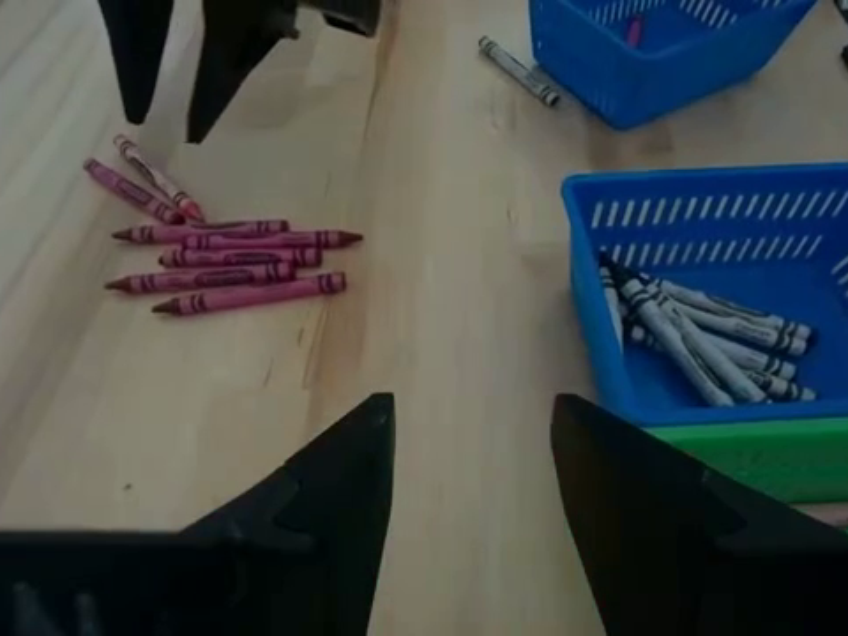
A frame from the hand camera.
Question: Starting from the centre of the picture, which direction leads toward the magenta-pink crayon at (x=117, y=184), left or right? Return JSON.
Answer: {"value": "left"}

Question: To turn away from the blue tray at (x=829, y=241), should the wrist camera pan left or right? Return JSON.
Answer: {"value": "left"}

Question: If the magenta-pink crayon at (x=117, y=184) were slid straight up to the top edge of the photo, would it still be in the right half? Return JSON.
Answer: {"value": "no"}

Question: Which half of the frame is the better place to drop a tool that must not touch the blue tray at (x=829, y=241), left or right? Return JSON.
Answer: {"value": "left"}

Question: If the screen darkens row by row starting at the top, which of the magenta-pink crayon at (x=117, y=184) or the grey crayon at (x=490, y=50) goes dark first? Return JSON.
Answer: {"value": "the grey crayon"}

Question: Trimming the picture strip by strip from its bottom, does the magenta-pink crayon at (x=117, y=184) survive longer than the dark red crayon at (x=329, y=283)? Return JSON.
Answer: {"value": "yes"}

